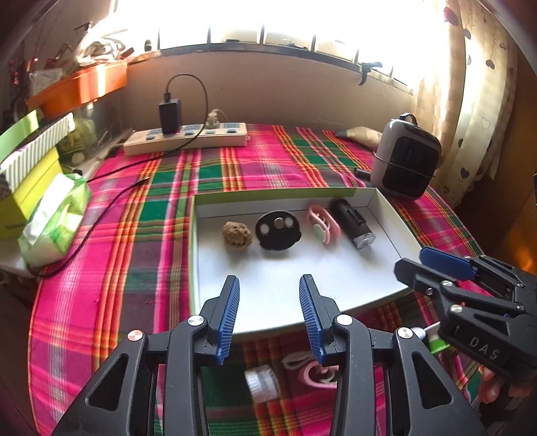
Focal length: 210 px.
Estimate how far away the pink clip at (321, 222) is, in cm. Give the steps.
Physical size: about 4.7 cm
Opposite edges: (309, 206), (334, 238)
Size in pixels = sqrt((334 - 309)^2 + (238 - 206)^2) = 41 px
Depth = focal length * physical size / size in pixels = 210 * 4.7 / 41 = 24.1 cm
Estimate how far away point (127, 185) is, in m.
0.267
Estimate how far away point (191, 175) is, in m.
0.295
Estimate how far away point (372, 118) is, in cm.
54.8
